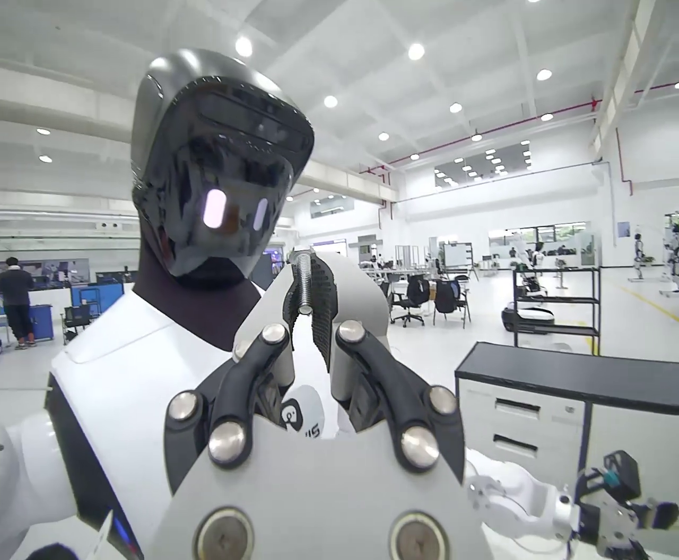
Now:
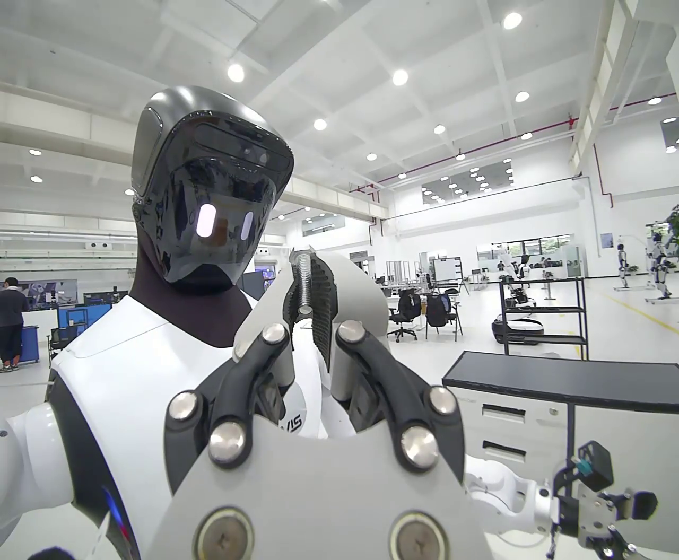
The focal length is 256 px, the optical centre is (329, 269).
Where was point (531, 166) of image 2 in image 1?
[550, 149]
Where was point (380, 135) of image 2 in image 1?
[392, 114]
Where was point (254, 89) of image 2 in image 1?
[263, 63]
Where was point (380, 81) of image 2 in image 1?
[395, 56]
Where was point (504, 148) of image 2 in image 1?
[522, 129]
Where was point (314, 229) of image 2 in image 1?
[322, 211]
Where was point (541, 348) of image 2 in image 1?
[551, 338]
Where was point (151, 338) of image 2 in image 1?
[154, 339]
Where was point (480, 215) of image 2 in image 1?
[494, 199]
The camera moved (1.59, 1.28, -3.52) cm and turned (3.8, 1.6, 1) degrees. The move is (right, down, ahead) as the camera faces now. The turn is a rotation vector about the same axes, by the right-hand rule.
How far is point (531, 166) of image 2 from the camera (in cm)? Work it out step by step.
Match in image 1: (550, 149)
Lens distortion: too large to triangulate
Estimated depth ≈ 576.3 cm
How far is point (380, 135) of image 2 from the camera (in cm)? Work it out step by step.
Match in image 1: (392, 114)
Lens distortion: small
Without the rotation = (392, 114) rotated by (-3.8, -1.6, -1) degrees = (380, 136)
Parallax in y = 136 - 135 = 1 px, too small to triangulate
Estimated depth ≈ 500.8 cm
